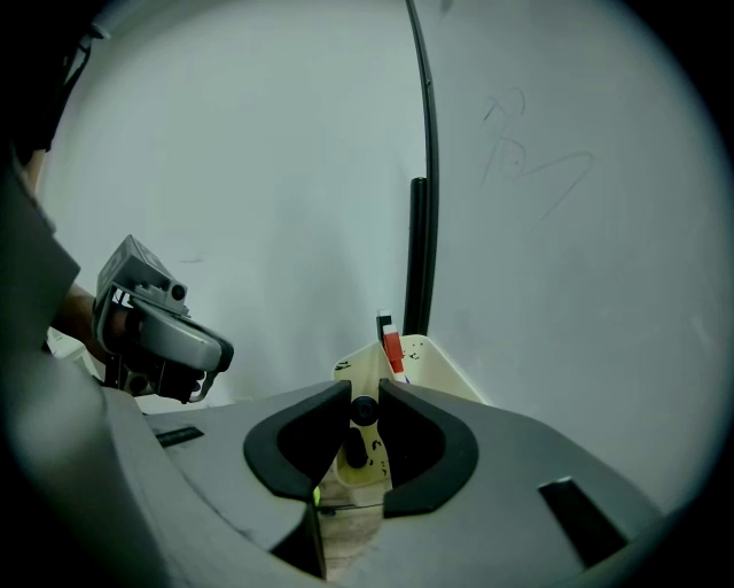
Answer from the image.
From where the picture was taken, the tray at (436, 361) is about 159 mm away.
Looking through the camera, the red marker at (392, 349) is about 149 mm away.
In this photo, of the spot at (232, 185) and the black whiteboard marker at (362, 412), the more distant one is the spot at (232, 185).
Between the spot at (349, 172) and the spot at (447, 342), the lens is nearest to the spot at (447, 342).
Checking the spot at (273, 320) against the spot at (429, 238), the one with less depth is the spot at (429, 238).
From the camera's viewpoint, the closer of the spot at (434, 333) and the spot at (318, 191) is the spot at (434, 333).
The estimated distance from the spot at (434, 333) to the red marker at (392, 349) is 52 mm.
